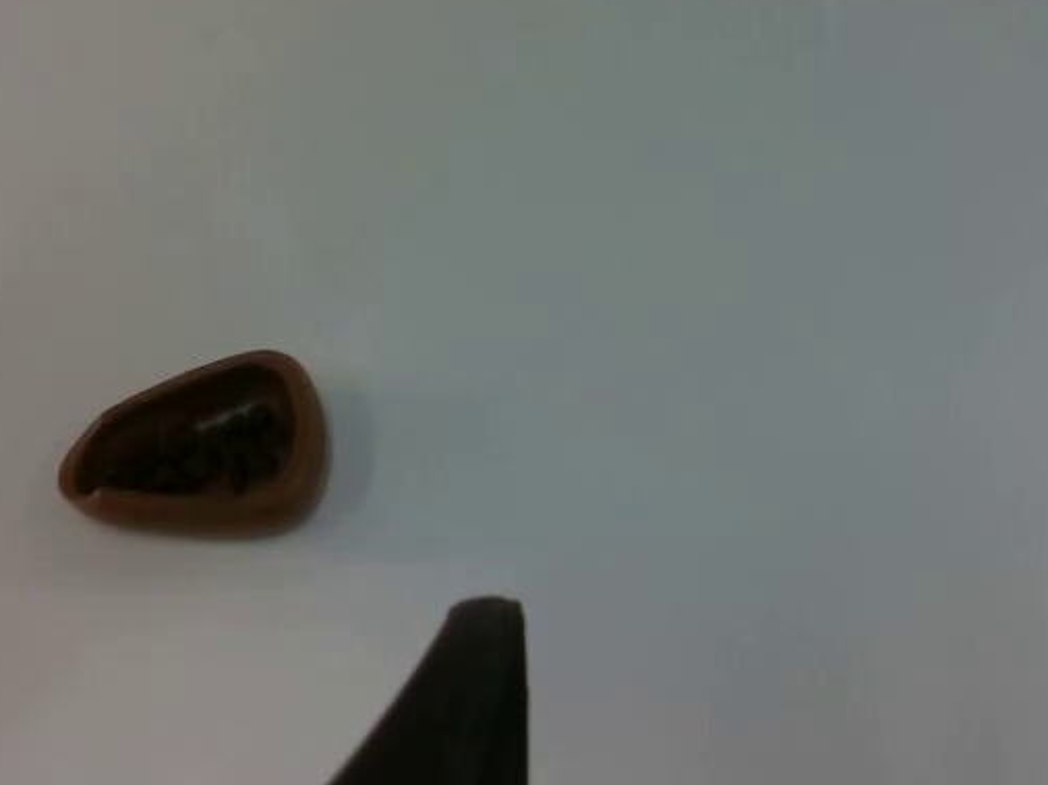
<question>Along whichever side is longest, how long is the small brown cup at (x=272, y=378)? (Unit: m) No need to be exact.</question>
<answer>0.09</answer>
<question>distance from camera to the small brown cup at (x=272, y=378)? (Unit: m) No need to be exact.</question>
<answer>0.48</answer>
